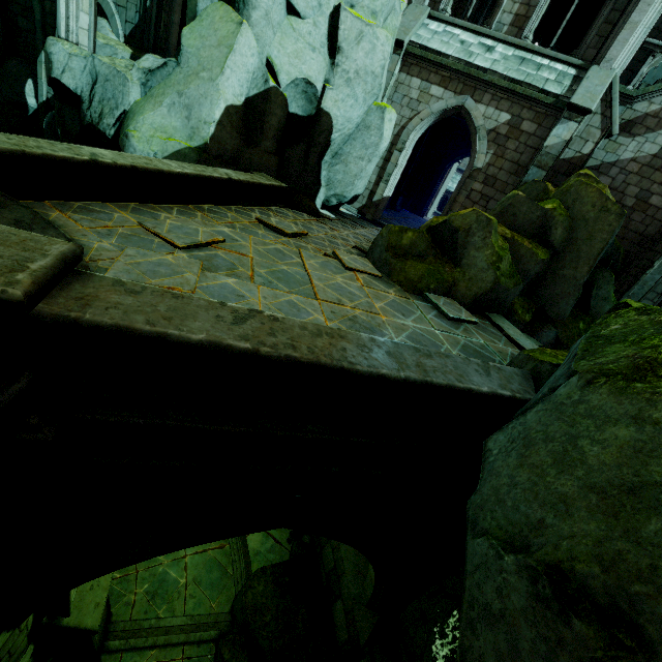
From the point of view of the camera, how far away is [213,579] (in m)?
8.48

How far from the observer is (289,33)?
9.26 metres

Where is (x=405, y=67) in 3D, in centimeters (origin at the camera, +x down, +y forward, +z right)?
(-1015, 1276, 289)

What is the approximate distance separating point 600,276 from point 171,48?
1644 centimetres

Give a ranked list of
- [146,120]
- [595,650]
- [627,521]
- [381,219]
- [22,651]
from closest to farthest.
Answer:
[595,650] < [627,521] < [22,651] < [146,120] < [381,219]

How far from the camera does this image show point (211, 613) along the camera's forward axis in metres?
7.86

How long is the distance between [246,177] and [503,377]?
7914 millimetres

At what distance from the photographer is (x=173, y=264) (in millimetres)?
4793

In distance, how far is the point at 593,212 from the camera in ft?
31.8

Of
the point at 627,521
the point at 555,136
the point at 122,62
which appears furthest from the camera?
the point at 555,136

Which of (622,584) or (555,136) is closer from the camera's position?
(622,584)

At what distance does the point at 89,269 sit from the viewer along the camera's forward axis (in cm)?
396

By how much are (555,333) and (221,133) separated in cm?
1106

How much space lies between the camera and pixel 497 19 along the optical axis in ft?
38.5

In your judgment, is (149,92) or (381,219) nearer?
(149,92)

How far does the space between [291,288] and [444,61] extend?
1203 centimetres

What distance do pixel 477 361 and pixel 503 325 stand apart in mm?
4750

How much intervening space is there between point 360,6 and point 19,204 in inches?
422

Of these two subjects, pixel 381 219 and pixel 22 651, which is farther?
pixel 381 219

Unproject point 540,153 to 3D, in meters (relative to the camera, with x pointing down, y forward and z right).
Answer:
(-6.21, 11.59, 7.33)

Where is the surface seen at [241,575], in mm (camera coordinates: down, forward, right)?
(6374, 8625, -2331)

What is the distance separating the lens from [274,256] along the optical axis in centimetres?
680

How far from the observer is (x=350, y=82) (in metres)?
10.2
